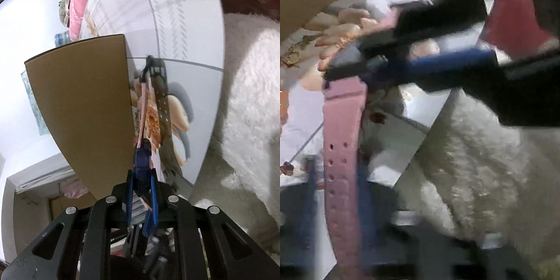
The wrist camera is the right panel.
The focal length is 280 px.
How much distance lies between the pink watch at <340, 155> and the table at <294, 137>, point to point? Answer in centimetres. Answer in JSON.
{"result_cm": 6.3}
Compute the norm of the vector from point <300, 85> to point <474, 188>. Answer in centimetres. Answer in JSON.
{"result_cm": 11.9}
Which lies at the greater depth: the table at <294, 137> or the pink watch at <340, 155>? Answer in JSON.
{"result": "table"}
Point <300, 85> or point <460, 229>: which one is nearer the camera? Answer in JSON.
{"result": "point <460, 229>"}
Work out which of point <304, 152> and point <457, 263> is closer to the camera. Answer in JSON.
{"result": "point <457, 263>"}
